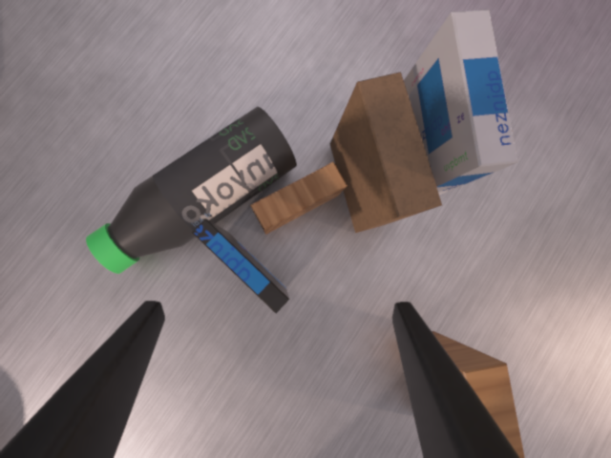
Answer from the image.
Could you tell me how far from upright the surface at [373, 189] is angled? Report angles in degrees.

0

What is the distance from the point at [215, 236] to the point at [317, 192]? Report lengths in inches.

3.0

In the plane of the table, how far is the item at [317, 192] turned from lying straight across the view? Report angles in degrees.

29

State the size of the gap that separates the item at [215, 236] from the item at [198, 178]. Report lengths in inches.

0.2

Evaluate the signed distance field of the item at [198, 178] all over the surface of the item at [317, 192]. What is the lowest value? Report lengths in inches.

0.2

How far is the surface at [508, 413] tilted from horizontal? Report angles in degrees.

0

